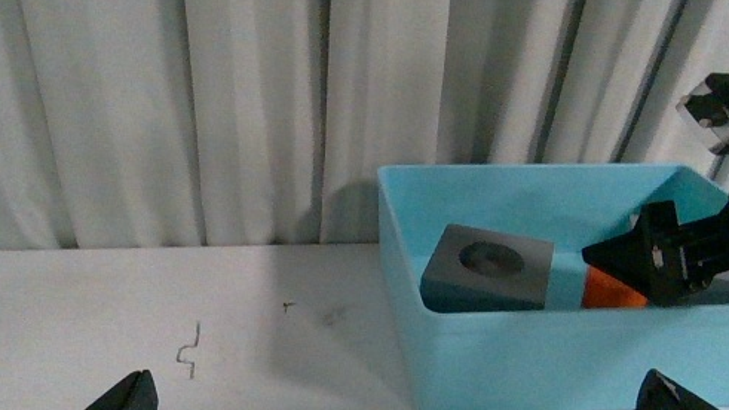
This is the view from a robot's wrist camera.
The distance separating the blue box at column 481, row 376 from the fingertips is 321 millimeters.
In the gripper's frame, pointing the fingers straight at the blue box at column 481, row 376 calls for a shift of 94 millimeters to the right and 205 millimeters down.
